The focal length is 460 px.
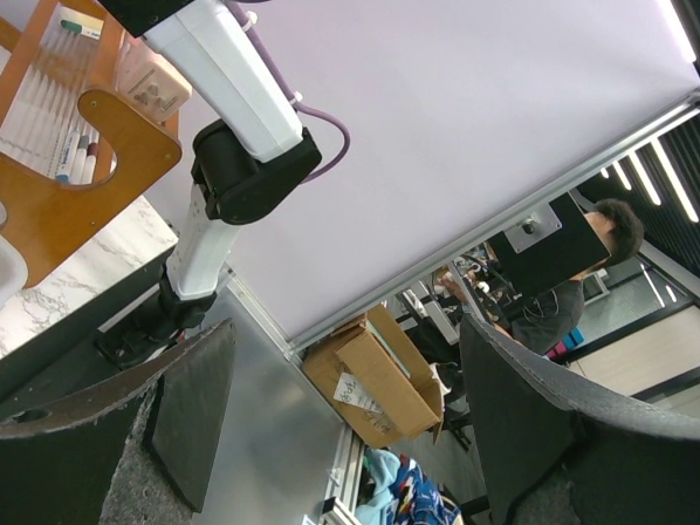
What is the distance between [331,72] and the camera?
832 mm

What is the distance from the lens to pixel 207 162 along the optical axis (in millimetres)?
455

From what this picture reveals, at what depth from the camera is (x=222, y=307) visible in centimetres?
92.1

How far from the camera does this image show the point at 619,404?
78 mm

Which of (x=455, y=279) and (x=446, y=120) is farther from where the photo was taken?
(x=455, y=279)

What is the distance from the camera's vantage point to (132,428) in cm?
7.9

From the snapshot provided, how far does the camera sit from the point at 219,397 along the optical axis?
0.129 m

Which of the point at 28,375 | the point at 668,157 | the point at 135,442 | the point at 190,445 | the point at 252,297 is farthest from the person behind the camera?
the point at 668,157

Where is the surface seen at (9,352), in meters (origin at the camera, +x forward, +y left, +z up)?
(0.535, 0.402, -0.106)

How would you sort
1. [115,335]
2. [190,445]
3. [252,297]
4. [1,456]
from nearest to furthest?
[1,456] < [190,445] < [115,335] < [252,297]

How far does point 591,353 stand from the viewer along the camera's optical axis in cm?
476.5

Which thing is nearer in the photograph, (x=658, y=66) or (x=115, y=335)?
(x=115, y=335)

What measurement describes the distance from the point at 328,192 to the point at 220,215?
0.462m

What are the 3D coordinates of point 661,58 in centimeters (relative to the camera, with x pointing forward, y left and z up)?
(75.2, -51.6, 33.8)

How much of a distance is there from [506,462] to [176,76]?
49.9 centimetres

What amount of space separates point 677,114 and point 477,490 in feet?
11.721

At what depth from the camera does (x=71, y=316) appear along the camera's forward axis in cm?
62.7

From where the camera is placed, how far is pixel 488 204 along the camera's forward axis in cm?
88.2

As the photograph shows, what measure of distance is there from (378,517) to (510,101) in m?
0.955

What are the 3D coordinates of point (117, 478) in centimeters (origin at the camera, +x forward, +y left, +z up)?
(7.4, 3.8, -3.6)

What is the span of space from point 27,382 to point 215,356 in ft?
1.780

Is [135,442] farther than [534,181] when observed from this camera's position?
No

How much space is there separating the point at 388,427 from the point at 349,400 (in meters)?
0.108
